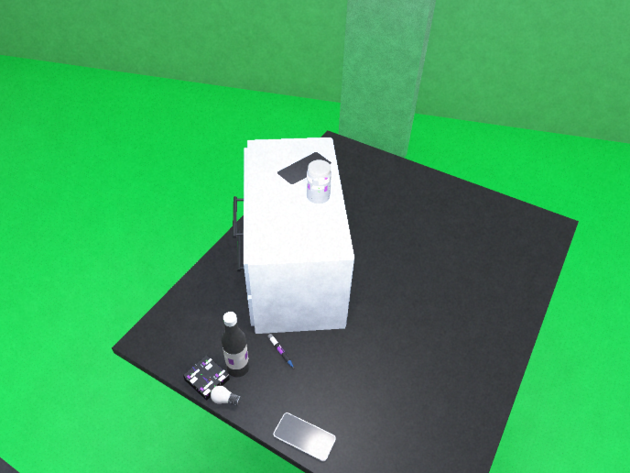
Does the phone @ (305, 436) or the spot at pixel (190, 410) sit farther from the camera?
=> spot at pixel (190, 410)
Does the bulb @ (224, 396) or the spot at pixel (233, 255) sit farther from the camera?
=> spot at pixel (233, 255)
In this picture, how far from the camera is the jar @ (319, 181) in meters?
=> 1.34
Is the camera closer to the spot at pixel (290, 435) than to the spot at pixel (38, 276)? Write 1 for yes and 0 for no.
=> 1
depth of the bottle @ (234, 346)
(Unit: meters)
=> 1.27
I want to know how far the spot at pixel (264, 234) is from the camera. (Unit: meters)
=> 1.32
